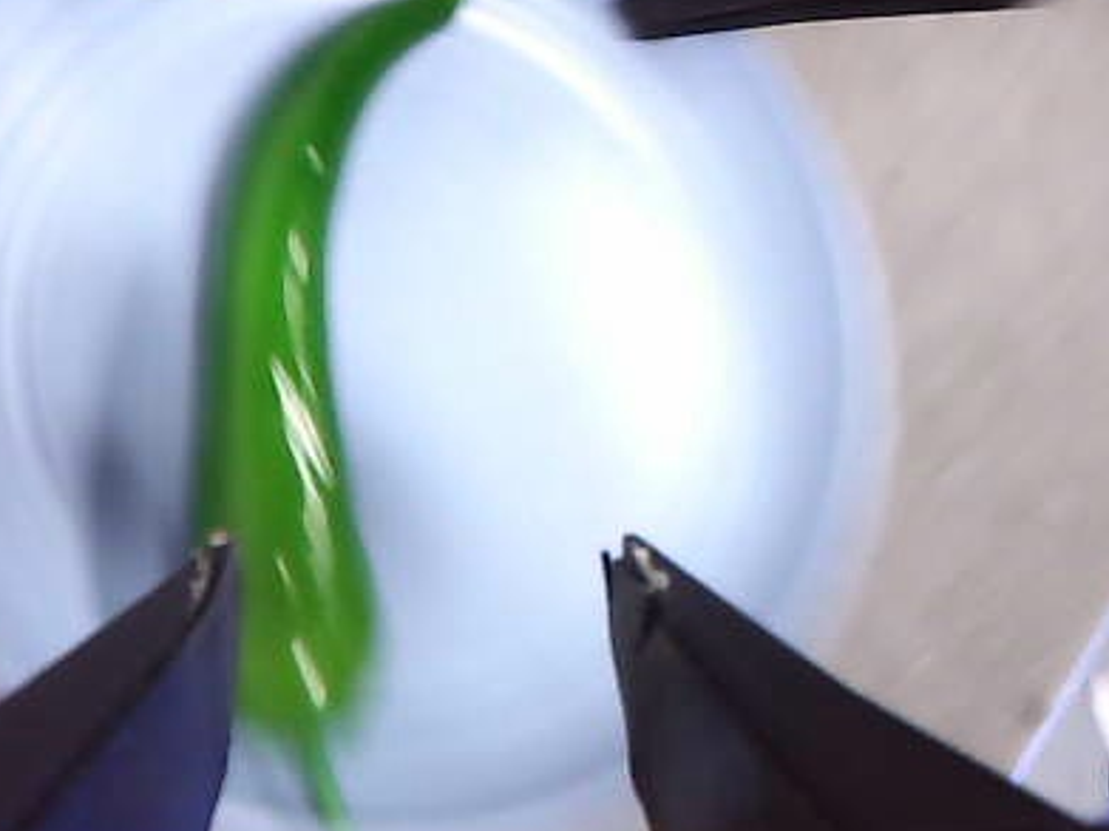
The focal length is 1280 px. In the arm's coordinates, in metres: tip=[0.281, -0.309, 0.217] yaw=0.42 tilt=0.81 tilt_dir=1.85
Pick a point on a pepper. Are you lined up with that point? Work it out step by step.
Pepper: at (290, 534)
Spot straight below the gripper: (308, 785)
Error right in the image ≈ -0.011 m
Error up in the image ≈ 0.037 m
Image right, in the arm's axes = (cos(yaw), sin(yaw)) = (cos(0.42), sin(0.42)) = (0.913, 0.408)
Image up, in the arm's axes = (-sin(yaw), cos(yaw)) = (-0.408, 0.913)
Move = error right × image right + error up × image up = -0.011 × (0.913, 0.408) + 0.037 × (-0.408, 0.913) = (-0.025, 0.029) m
Target = tip + move = (0.281, -0.309) + (-0.025, 0.029) = (0.256, -0.280) m
Distance to move = √((-0.025)² + 0.029²) = 0.038 m
Lined up (within 0.02 m)? 0.038 ≥ 0.02, so no
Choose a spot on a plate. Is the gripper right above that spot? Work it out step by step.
Plate: at (608, 319)
Spot straight below the gripper: (308, 785)
Error right in the image ≈ 0.068 m
Error up in the image ≈ 0.106 m
Image right, in the arm's axes = (cos(yaw), sin(yaw)) = (cos(0.42), sin(0.42)) = (0.913, 0.408)
Image up, in the arm's axes = (-sin(yaw), cos(yaw)) = (-0.408, 0.913)
Move = error right × image right + error up × image up = 0.068 × (0.913, 0.408) + 0.106 × (-0.408, 0.913) = (0.019, 0.125) m
Target = tip + move = (0.281, -0.309) + (0.019, 0.125) = (0.300, -0.184) m
Distance to move = √(0.019² + 0.125²) = 0.126 m
Lined up (within 0.02 m)? 0.126 ≥ 0.02, so no
